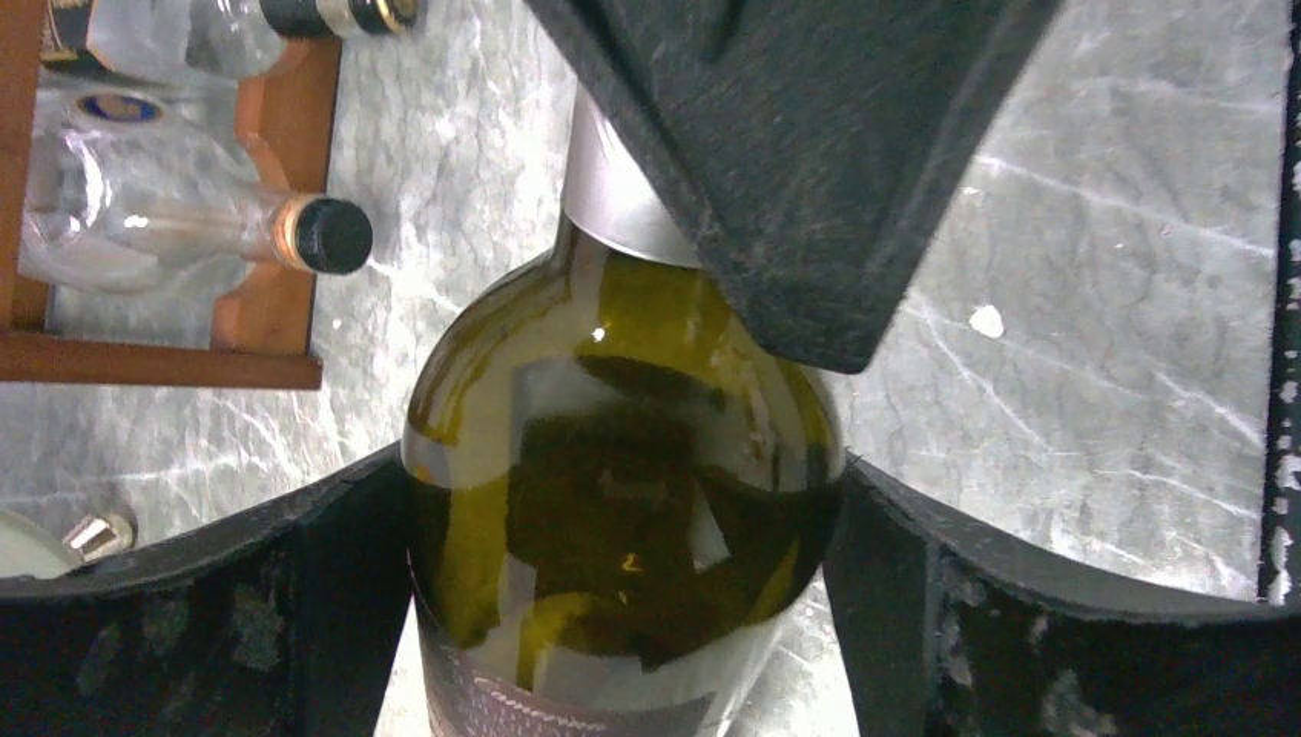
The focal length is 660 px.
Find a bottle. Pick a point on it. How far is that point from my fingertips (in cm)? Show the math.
Where the fingertips would meet: pixel (621, 450), depth ≈ 14.9 cm
Bottle: pixel (625, 456), depth ≈ 8.8 cm
Forward = object depth - fingertip depth = 8.8 - 14.9 = -6.1 cm
Right of the fingertips ≈ 0.3 cm
Down from the fingertips ≈ -0.6 cm
Distance = sqrt(forward^2 + right^2 + down^2) = sqrt((-6.1)^2 + 0.3^2 + (-0.6)^2) = 6.1 cm
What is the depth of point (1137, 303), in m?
0.196
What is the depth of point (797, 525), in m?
0.100
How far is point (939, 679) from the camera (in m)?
0.082
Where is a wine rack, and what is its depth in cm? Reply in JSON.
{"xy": [255, 356], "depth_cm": 27.8}
